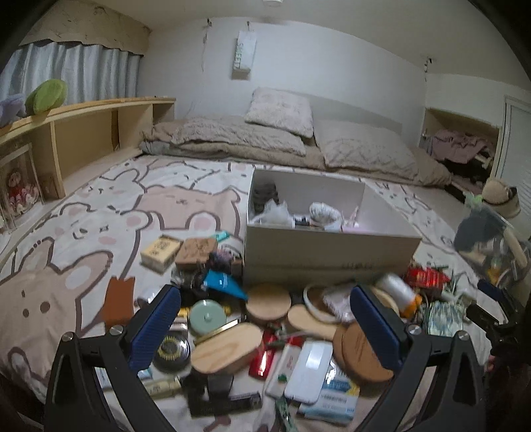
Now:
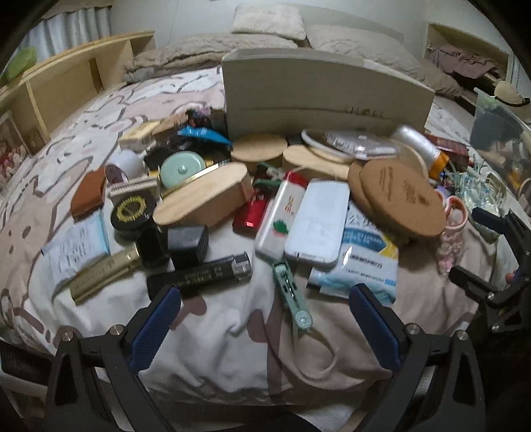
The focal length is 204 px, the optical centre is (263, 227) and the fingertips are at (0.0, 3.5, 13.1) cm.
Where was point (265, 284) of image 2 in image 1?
[270, 411]
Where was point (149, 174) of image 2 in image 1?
[179, 313]
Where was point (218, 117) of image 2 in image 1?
[237, 267]
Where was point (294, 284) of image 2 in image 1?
[289, 413]
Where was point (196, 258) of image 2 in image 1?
[226, 395]
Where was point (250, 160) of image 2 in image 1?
[262, 317]
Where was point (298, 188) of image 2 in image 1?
[296, 349]
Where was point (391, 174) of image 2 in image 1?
[364, 340]
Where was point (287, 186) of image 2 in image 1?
[289, 349]
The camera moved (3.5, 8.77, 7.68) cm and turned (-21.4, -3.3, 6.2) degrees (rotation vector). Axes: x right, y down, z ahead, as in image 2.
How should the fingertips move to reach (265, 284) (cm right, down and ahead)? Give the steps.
Same point in image 1: (270, 411)
Lens distortion: too large to triangulate
Depth ≈ 13.9 cm
Right of the camera = (x - centre x) · depth / focal length = (265 - 263) · 13.9 / 204 = 0.1 cm
Down from the camera = (y - centre y) · depth / focal length = (284 - 227) · 13.9 / 204 = 3.9 cm
From the fingertips = (right, down, depth) - fingertips = (0.1, 3.9, 13.9) - (0.0, 3.5, 13.1) = (0.1, 0.4, 0.8) cm
Would the fingertips close on that exact spot? maybe
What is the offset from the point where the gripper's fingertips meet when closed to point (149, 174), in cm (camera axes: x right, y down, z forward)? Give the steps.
Same point in image 1: (179, 313)
Lens distortion: too large to triangulate
Depth ≈ 20.0 cm
Right of the camera ≈ -12.9 cm
Down from the camera ≈ -6.0 cm
From the fingertips = (right, down, depth) - fingertips = (-12.9, -6.0, 20.0) - (0.0, 3.5, 13.1) = (-12.9, -9.5, 6.9) cm
Would the fingertips close on that exact spot? no
